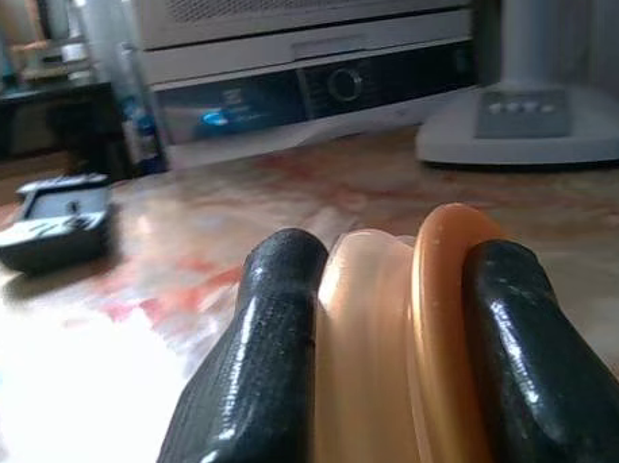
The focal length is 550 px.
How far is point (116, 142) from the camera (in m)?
0.88
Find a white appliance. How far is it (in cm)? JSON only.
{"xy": [287, 27], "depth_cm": 78.3}
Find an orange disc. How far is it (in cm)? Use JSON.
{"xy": [449, 428], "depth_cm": 7.0}
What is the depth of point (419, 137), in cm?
61.7
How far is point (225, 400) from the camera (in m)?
0.06
